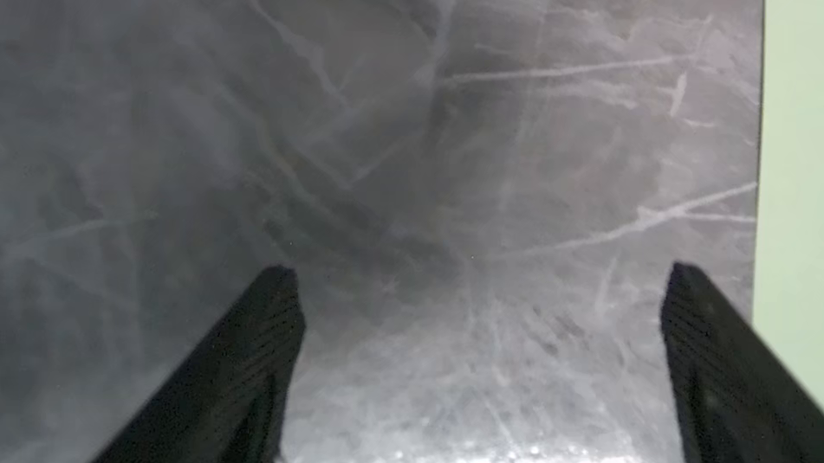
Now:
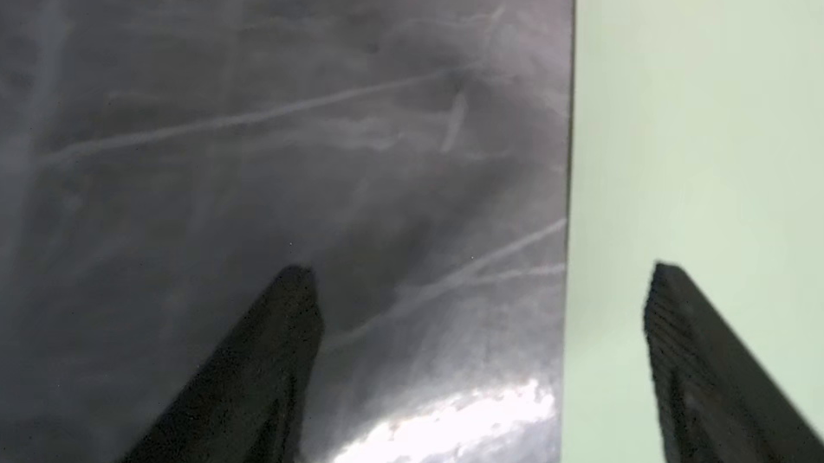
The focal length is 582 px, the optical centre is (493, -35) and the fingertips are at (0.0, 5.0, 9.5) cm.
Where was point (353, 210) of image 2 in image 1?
[611, 147]
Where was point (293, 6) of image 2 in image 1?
[577, 1]
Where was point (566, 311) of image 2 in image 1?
[755, 254]
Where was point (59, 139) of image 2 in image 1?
[448, 70]
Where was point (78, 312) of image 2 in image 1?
[455, 182]
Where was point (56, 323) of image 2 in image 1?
[444, 185]
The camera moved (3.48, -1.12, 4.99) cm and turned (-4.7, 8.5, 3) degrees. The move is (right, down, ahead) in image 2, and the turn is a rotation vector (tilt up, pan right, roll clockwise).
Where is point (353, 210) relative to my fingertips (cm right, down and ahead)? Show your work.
Same point in image 1: (611, 147)
Lens distortion: small
Without the rotation = (611, 147) rotated by (4.7, -8.5, -3) degrees = (529, 89)
Disparity in x = 529 - 353 = 176 px
Pixels from centre = 529 - 493 = 36 px
Depth = (focal length · move right - pixels from centre · move ahead) / disparity = (582 · 3.48 - 36 · 4.99) / 176 = (2025.36 - 179.64) / 176 = 1845.72 / 176 = 10.5 cm
Right of the camera ≈ -2.5 cm
Down from the camera ≈ 4.2 cm
Offset = (right, down, depth) - fingertips = (-2.5, 4.2, 10.5) - (0.0, 5.0, 9.5) = (-2.5, -0.8, 1.0) cm
Between the fingers? maybe
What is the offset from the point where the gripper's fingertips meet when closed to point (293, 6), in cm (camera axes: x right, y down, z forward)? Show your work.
Same point in image 1: (577, 1)
Lens distortion: small
Without the rotation = (577, 1) rotated by (4.7, -8.5, -3) degrees = (491, -49)
Disparity in x = 491 - 293 = 198 px
Pixels from centre = 491 - 493 = -2 px
Depth = (focal length · move right - pixels from centre · move ahead) / disparity = (582 · 3.48 - (-2) · 4.99) / 198 = (2025.36 - (-9.98)) / 198 = 2035.34 / 198 = 10.3 cm
Right of the camera = (x - centre x) · depth / focal length = (293 - 493) · 10.3 / 582 = -3.5 cm
Down from the camera = (y - centre y) · depth / focal length = (6 - (-35)) · 10.3 / 582 = 0.7 cm
Offset = (right, down, depth) - fingertips = (-3.5, 0.7, 10.3) - (0.0, 5.0, 9.5) = (-3.5, -4.3, 0.8) cm
Between the fingers? no
